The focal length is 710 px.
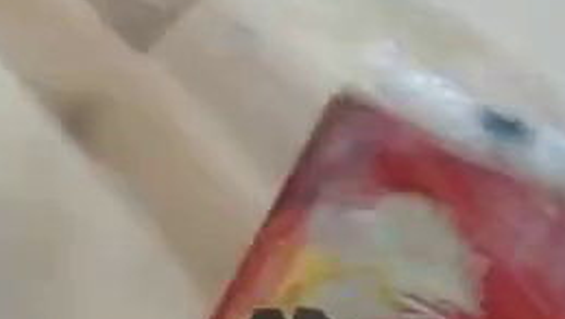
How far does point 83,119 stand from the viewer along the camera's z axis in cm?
29.4

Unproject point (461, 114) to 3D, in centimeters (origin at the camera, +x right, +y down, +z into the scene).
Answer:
(5.4, -1.3, 22.9)

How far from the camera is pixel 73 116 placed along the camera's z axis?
296 mm

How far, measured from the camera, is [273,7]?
0.906 ft

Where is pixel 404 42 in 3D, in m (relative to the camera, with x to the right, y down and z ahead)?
(0.040, -0.039, 0.249)

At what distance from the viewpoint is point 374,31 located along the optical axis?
255 millimetres

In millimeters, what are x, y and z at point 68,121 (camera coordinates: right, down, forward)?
(-92, -16, 297)

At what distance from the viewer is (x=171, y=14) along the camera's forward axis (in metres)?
0.29

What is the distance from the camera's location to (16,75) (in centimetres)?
31.4

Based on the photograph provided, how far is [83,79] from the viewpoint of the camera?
0.30 meters

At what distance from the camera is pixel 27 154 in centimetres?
30.0

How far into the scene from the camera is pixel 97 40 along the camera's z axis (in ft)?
1.00
